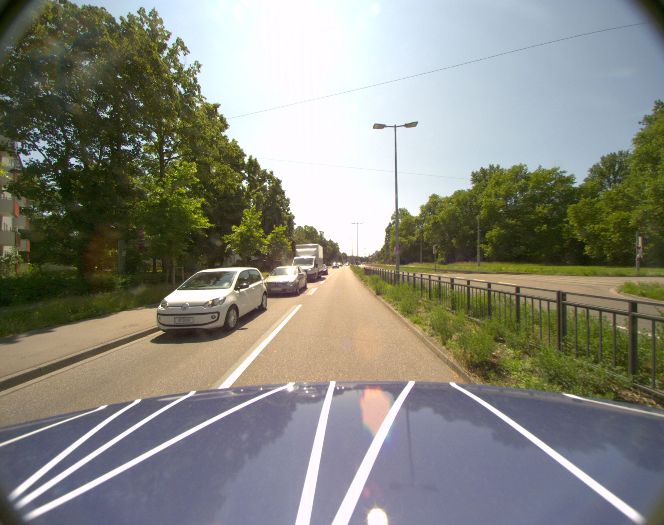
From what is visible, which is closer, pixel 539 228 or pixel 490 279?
pixel 490 279

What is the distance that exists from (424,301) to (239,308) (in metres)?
5.87

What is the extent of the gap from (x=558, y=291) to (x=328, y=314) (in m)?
12.8

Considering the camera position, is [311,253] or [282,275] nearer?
[282,275]

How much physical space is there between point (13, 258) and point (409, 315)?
3017 centimetres

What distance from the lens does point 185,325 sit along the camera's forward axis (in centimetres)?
489

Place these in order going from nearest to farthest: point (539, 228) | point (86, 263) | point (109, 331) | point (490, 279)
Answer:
1. point (109, 331)
2. point (86, 263)
3. point (490, 279)
4. point (539, 228)

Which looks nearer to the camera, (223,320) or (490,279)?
(223,320)

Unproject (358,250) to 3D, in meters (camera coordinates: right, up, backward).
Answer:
(4.61, 2.70, -43.00)

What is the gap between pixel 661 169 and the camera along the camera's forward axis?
27623mm

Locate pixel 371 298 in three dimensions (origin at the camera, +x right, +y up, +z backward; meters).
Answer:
(1.72, -1.49, -10.59)

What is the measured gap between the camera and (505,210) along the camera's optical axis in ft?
193

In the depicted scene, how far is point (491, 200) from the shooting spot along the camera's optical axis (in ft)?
177

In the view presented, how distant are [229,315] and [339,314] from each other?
342 cm

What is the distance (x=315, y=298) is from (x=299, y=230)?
51640 mm

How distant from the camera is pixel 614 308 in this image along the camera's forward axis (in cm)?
815

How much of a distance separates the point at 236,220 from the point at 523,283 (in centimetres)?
2518

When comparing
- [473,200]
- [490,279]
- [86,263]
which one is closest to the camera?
[86,263]

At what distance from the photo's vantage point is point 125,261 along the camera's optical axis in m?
15.0

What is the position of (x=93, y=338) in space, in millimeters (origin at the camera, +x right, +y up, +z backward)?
(-5228, -1586, -5075)

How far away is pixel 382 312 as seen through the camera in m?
7.46

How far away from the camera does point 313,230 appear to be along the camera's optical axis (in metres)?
71.9

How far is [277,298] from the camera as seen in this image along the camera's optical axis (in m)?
11.5
